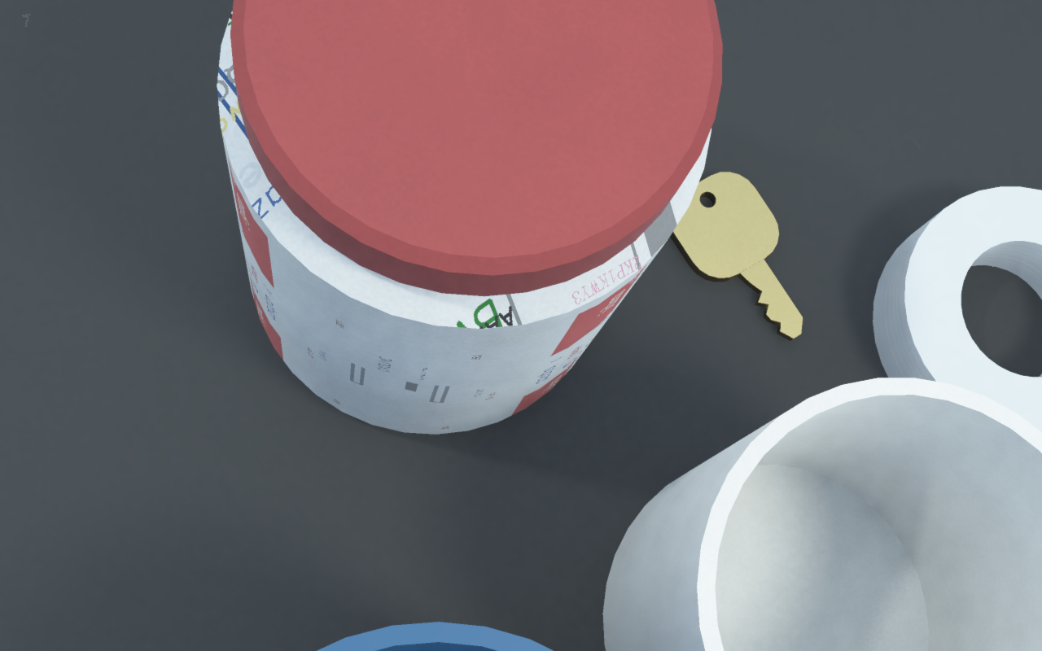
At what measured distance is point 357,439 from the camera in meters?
0.307

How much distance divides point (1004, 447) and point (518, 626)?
110 millimetres

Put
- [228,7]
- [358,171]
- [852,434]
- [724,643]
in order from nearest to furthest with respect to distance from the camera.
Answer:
[358,171], [852,434], [724,643], [228,7]

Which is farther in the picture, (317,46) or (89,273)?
(89,273)

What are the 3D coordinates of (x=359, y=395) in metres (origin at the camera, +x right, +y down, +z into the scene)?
(-0.032, 0.014, 0.279)

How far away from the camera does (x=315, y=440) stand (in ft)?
1.002

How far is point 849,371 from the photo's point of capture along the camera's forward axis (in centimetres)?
32.6

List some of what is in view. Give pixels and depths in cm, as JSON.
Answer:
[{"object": "jar", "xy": [457, 185], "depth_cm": 20.0}]

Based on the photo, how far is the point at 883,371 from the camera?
327mm

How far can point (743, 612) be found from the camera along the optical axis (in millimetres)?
304

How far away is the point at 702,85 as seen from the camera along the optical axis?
209 mm

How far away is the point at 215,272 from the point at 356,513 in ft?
0.205

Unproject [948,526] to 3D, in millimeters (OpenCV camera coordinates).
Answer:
(88, 41, 288)

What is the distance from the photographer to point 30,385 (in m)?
0.300

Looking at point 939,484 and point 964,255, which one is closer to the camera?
point 939,484

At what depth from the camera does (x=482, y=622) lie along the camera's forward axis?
300 mm

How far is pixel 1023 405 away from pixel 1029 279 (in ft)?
0.135

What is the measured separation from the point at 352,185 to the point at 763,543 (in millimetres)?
152
